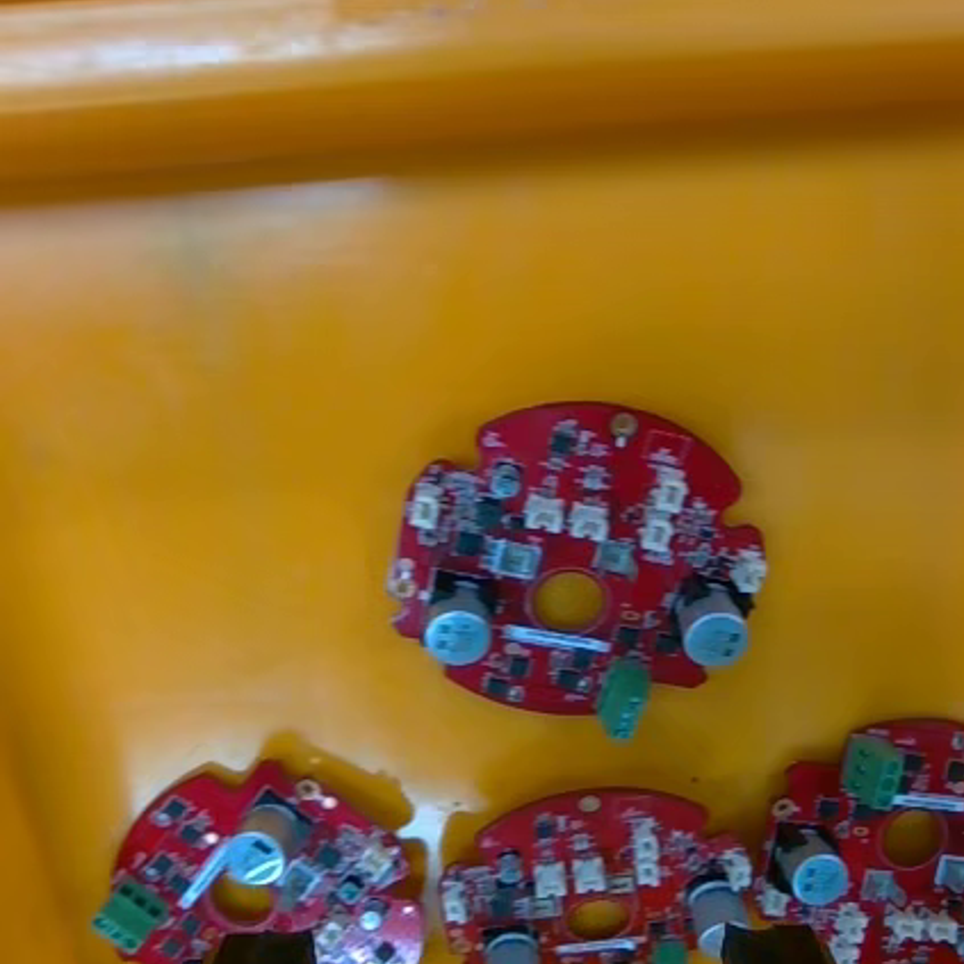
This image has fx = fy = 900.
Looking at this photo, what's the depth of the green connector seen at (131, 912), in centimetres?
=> 25.1 centimetres.
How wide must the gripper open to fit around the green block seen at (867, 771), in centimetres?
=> 1.5 centimetres.
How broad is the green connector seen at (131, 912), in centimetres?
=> 1.5 centimetres.
